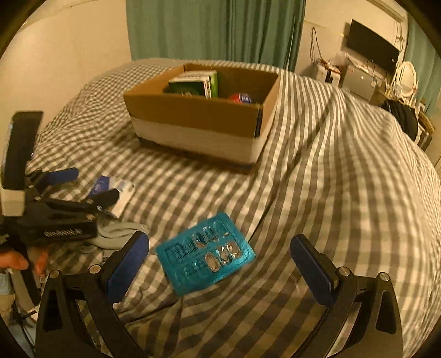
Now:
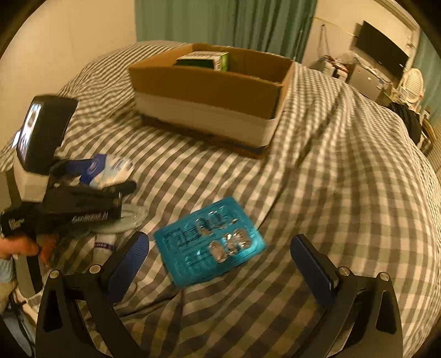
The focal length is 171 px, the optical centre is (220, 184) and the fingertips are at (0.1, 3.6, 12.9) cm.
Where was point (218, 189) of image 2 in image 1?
[211, 206]
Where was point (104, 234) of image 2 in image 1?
[111, 250]
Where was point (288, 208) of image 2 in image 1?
[276, 220]
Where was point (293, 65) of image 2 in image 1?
[282, 76]
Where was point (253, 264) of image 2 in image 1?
[245, 272]
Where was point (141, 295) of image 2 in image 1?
[146, 302]
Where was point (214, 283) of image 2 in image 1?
[210, 290]
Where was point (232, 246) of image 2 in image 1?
[225, 257]
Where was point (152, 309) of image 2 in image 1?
[155, 315]
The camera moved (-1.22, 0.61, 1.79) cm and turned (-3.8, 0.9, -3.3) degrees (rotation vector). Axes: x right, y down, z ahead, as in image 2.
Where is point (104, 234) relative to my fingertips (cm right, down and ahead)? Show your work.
In image 1: (111, 250)
Lens distortion: too large to triangulate
Estimated depth ≈ 14.3 cm
Right of the camera ≈ -12.3 cm
Down from the camera ≈ 5.2 cm
Offset = (right, down, depth) - fingertips = (-12.3, 5.2, 14.3) - (0.1, 3.6, 12.9) = (-12.4, 1.6, 1.4) cm
Between the fingers? no
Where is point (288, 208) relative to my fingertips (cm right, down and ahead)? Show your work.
In image 1: (276, 220)
Lens distortion: too large to triangulate
Estimated depth ≈ 16.1 cm
Right of the camera ≈ 6.8 cm
Down from the camera ≈ 2.4 cm
Offset = (right, down, depth) - fingertips = (6.8, 2.4, 16.1) - (0.1, 3.6, 12.9) = (6.7, -1.2, 3.2) cm
Between the fingers? no
